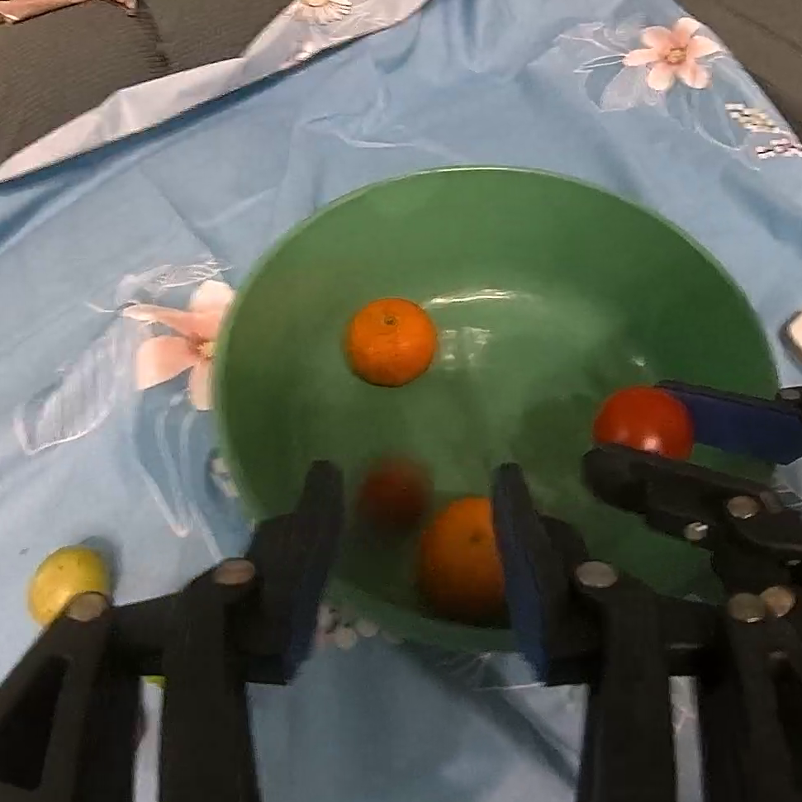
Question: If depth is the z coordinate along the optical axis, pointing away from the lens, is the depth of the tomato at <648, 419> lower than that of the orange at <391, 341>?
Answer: yes

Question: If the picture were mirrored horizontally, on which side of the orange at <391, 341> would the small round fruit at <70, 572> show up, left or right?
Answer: right

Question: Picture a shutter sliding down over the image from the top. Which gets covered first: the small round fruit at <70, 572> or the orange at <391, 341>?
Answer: the orange

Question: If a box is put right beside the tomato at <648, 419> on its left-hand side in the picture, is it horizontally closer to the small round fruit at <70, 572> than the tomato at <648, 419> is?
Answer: yes

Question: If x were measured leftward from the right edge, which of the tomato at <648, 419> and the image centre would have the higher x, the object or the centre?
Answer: the centre

